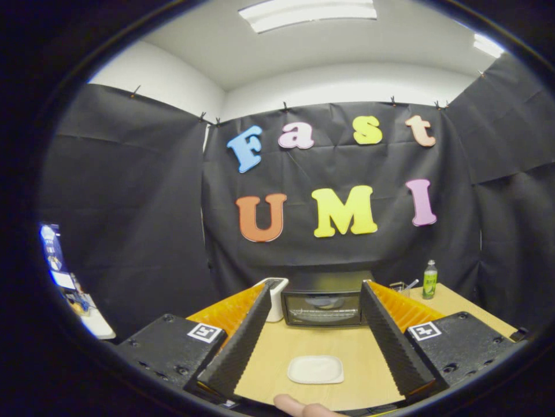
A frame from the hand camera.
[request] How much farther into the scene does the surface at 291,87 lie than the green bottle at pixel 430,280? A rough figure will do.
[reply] 1007mm
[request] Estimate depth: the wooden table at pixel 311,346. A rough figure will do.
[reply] 390mm
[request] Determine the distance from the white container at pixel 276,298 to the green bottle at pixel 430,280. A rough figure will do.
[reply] 621mm
